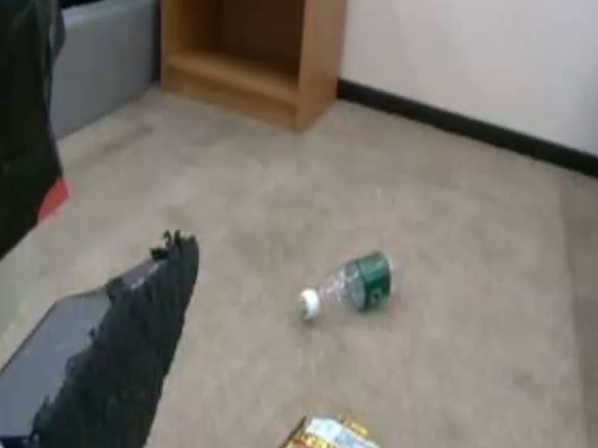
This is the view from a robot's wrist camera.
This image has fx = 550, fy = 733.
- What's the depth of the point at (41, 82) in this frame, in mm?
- 329mm.
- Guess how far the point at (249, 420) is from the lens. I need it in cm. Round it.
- 70cm.
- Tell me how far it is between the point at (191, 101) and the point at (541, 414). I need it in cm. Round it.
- 111cm.
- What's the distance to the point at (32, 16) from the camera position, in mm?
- 312mm.
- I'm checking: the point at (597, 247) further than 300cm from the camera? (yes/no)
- No.
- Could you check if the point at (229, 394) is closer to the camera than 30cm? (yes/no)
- No.
